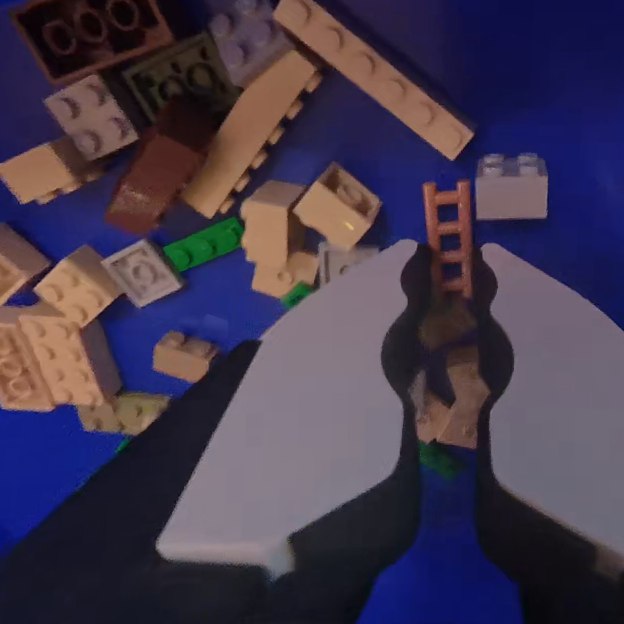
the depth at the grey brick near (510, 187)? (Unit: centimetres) The camera is 11.6 cm from the grey brick near (510, 187).
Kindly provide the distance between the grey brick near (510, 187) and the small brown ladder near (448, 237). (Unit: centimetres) Estimated: 2.4 cm.
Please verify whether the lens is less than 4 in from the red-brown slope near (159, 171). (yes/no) no
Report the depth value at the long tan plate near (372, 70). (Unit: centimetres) Approximately 11.6 cm.
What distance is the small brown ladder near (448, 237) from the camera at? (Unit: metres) I'd estimate 0.137 m.
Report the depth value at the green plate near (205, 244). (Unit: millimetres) Maybe 159 mm.
